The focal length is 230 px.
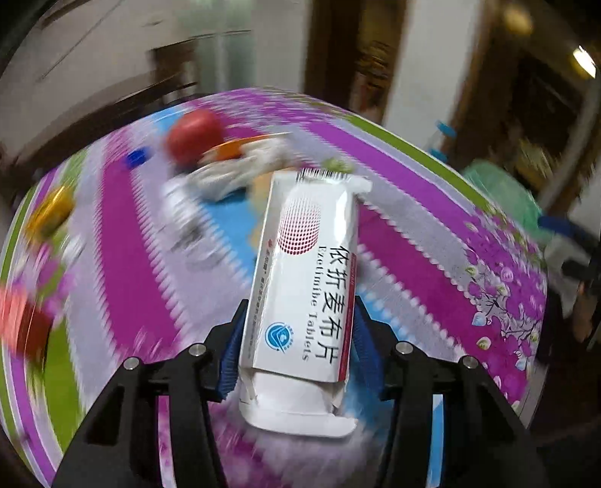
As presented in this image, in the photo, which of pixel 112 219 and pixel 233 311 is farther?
pixel 112 219

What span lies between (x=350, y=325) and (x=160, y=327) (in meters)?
0.12

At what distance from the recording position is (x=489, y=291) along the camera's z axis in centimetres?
15.6

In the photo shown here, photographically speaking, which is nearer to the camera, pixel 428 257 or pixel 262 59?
pixel 428 257

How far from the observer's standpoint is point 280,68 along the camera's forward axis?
1.75 m

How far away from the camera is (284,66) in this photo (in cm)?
170.2

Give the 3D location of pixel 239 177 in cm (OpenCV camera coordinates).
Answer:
(-5.1, -5.6, 18.7)

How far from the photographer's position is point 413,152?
304mm

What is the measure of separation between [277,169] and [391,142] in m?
0.23

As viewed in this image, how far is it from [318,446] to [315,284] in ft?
0.29

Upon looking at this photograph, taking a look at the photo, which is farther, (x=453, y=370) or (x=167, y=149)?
(x=167, y=149)

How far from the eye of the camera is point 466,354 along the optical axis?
0.12m

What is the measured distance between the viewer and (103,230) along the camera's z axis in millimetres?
171

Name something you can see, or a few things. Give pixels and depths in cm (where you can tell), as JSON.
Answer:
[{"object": "white tablet box", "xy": [303, 286], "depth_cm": 9.5}, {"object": "gold wrapper", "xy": [48, 214]}, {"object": "blue cap", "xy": [136, 157], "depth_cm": 24.2}, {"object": "flowered tablecloth", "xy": [405, 240], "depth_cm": 18.5}]

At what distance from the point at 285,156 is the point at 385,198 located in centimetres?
10.7

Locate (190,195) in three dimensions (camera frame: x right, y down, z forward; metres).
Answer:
(-0.105, -0.047, 0.203)

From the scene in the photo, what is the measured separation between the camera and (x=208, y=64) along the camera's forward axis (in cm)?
152.1

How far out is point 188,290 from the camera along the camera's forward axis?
0.468ft
